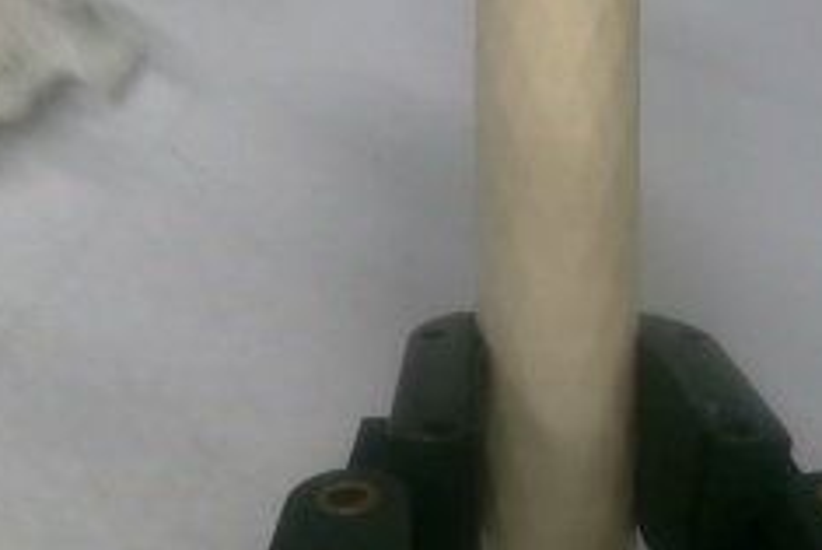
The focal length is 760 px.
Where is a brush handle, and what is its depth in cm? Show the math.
Location: (557, 289)
Edge pixels: (491, 357), (631, 357)
Size in the image = 631 - 491 = 140 px
Real size ≈ 1.7 cm
Distance = focal length × real size / size in the image = 760 × 1.7 / 140 = 9.2 cm
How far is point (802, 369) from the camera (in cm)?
14.7
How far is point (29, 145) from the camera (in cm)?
16.0
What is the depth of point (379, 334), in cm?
14.6
